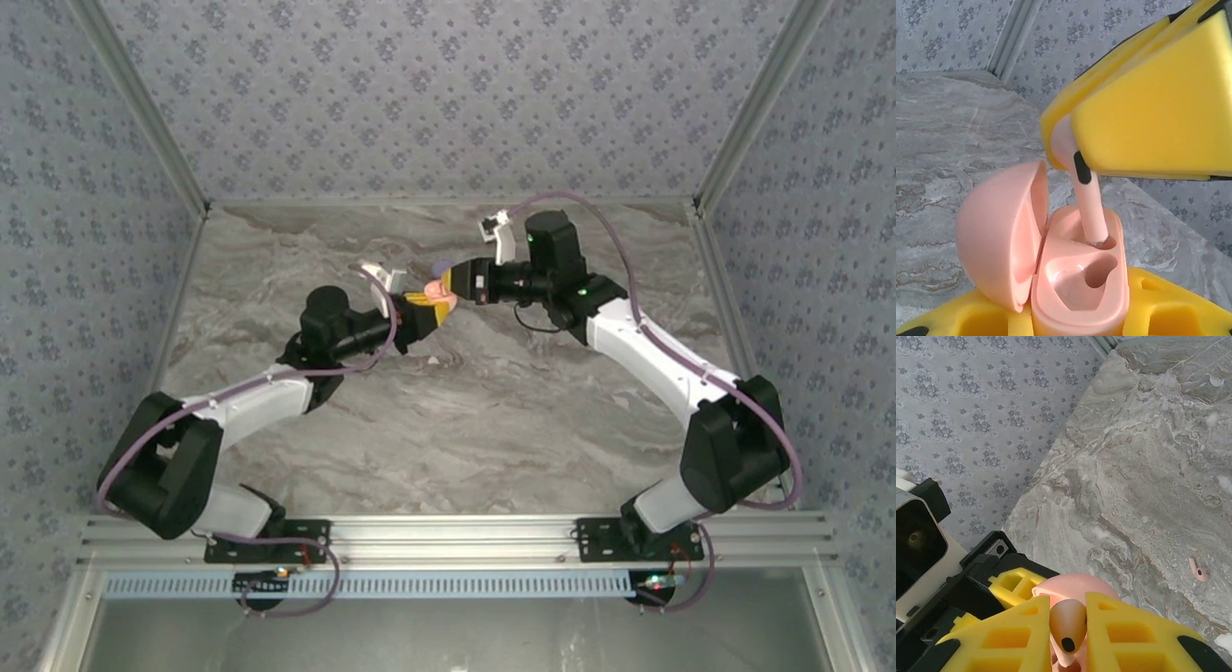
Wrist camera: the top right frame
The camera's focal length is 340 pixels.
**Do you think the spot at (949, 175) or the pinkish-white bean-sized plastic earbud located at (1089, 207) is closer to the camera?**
the pinkish-white bean-sized plastic earbud located at (1089, 207)

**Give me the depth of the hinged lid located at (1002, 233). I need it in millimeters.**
63 mm

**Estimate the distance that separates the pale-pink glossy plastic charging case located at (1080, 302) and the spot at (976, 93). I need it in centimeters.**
63.6 cm

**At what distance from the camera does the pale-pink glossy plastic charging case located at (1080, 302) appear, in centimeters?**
7.4 cm

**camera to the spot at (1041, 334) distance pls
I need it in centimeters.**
6.5 cm

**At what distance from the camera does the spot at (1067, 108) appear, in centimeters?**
9.1 cm

